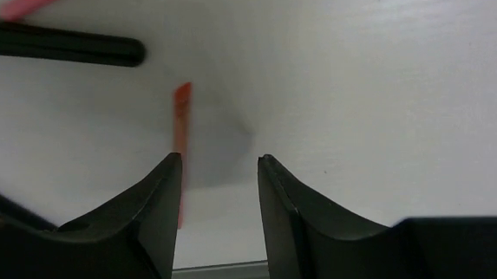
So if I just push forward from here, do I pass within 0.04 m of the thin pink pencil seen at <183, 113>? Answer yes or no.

Yes

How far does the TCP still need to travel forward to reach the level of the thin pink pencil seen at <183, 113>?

18 mm

